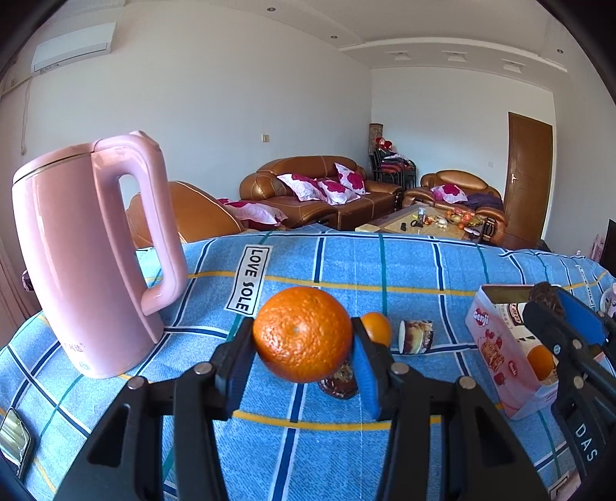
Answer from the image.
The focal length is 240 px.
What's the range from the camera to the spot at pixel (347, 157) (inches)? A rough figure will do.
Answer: 131 in
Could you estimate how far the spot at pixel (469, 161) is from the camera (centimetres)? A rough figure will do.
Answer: 291 cm
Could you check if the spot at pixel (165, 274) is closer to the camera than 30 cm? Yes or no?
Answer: Yes
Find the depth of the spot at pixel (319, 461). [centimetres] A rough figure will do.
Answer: 12 cm
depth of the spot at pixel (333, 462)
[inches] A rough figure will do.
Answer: 5 in
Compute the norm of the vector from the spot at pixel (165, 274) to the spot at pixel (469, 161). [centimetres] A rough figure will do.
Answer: 435 cm
